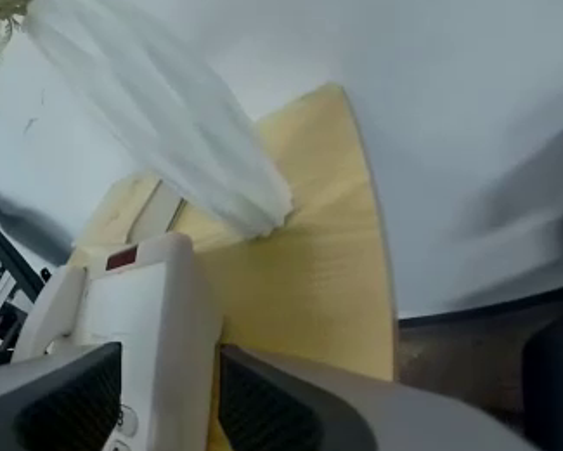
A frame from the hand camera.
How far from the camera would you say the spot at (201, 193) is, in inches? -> 6.1 inches.
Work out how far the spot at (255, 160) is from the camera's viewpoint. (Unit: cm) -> That's 16.4 centimetres.
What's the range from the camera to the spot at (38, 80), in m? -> The spot at (38, 80) sits about 0.253 metres away.
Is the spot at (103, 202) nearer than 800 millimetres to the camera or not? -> yes
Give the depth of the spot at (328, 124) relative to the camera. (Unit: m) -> 0.247 metres or so.
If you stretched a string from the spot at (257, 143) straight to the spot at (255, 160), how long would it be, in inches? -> Roughly 0.4 inches.
